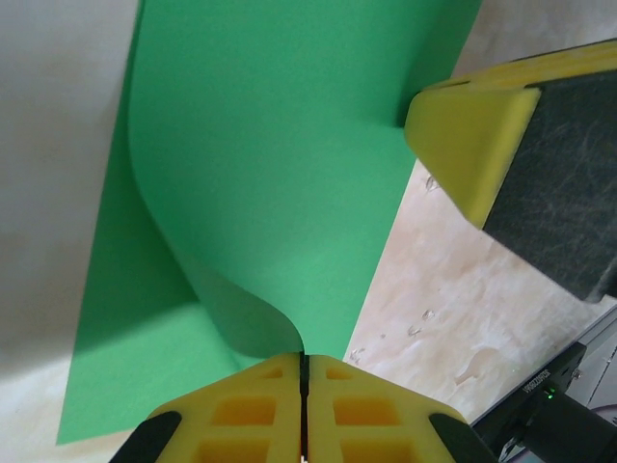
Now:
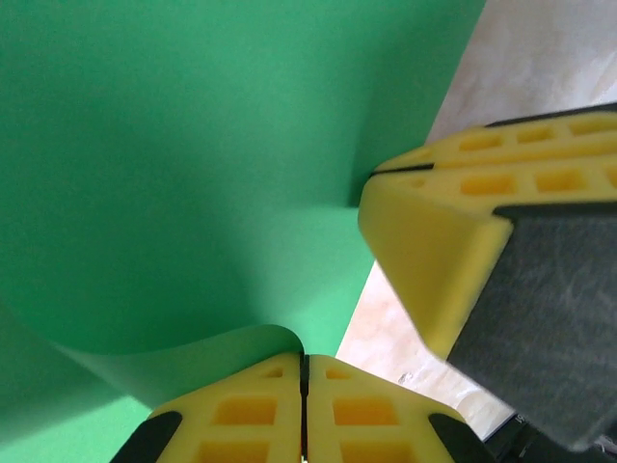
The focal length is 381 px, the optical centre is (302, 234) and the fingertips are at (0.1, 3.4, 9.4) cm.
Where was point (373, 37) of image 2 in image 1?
out of view
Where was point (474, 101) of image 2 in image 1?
[499, 44]
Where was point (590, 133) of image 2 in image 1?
[599, 50]
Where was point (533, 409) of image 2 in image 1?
[554, 267]
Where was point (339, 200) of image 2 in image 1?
[388, 119]
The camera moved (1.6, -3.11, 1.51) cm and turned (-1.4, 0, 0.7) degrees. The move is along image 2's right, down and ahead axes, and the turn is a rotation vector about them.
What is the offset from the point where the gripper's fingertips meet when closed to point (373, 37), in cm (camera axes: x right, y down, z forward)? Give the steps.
Match in image 1: out of view, so can't triangulate
Depth ≈ 8.8 cm
Right of the camera = (x − centre x) × depth / focal length = (373 − 302) × 8.8 / 381 = 1.6 cm
Down from the camera = (y − centre y) × depth / focal length = (37 − 234) × 8.8 / 381 = -4.6 cm
From the fingertips = (right, down, depth) − fingertips = (1.6, -4.6, 8.8) − (0.1, 3.4, 9.4) = (1.5, -8.0, -0.6) cm
Between the fingers? no
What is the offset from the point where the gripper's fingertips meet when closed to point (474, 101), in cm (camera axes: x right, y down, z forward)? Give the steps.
Match in image 1: (499, 44)
Lens distortion: small
Corrected for the turn = (499, 44) rotated by (1.4, 0, -0.7) degrees = (499, 30)
Parallax in y = 30 − 101 = -71 px
Pixels from centre = 30 − 234 = -204 px
Depth = (focal length × move down − pixels from centre × move ahead) / parallax = (381 × (-3.11) − (-204) × 1.51) / (-71) = (-1184.91 − (-308.04)) / (-71) = -876.87 / (-71) = 12.4 cm
Right of the camera = (x − centre x) × depth / focal length = (474 − 302) × 12.4 / 381 = 5.6 cm
Down from the camera = (y − centre y) × depth / focal length = (101 − 234) × 12.4 / 381 = -4.3 cm
From the fingertips = (right, down, depth) − fingertips = (5.6, -4.3, 12.4) − (0.1, 3.4, 9.4) = (5.5, -7.7, 3.0) cm
Between the fingers? no
